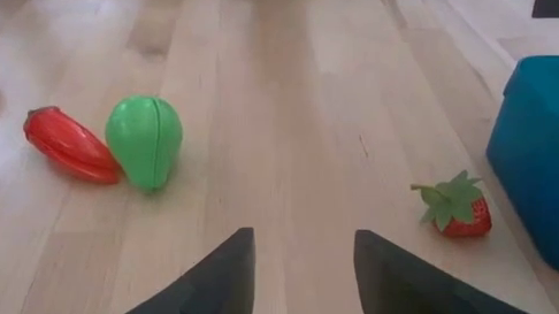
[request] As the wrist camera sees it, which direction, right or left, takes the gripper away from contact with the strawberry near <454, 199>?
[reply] left
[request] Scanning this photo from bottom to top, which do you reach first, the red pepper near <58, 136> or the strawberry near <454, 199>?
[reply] the strawberry
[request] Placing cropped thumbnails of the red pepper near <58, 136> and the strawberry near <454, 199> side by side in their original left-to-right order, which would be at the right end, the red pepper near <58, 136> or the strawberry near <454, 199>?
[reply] the strawberry
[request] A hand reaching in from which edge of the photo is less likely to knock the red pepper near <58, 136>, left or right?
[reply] right
